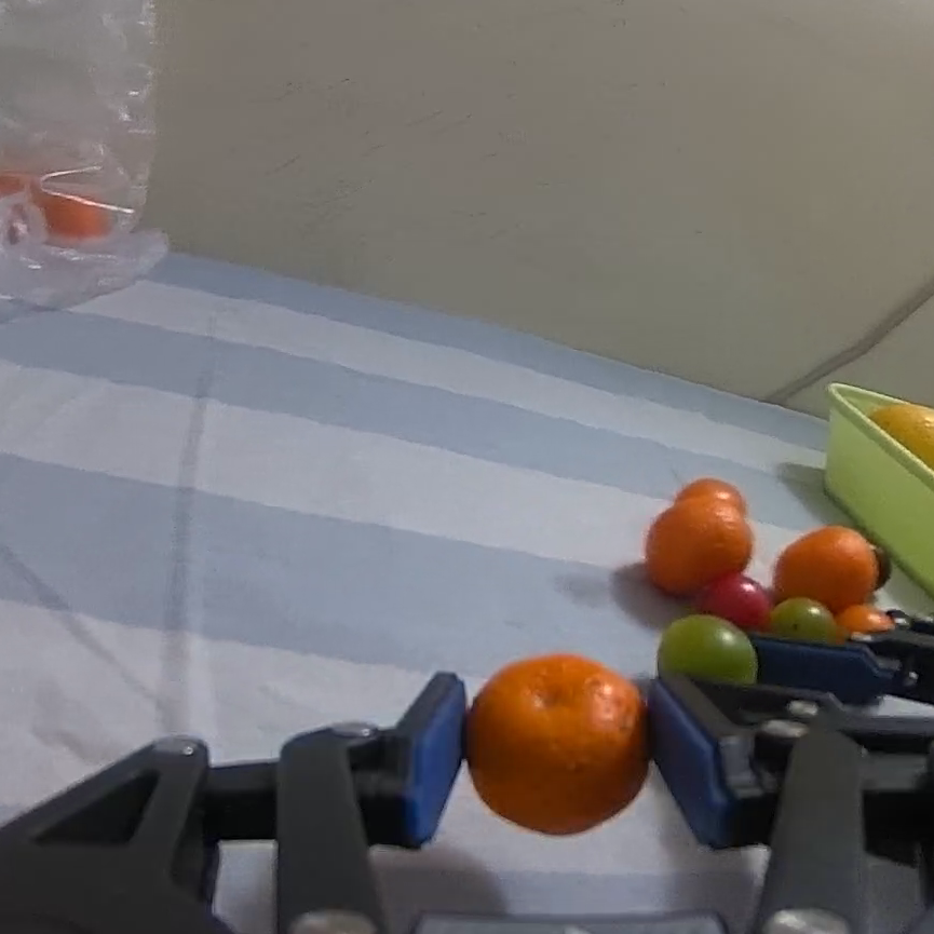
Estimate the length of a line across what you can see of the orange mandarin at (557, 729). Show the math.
Actual span ≈ 3.4 cm
Opposite edges: (557, 653), (557, 836)
Span in pixels = 836 − 653 = 183 px
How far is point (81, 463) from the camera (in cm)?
22.4
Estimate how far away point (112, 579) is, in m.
0.194
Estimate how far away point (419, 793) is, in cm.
10.6
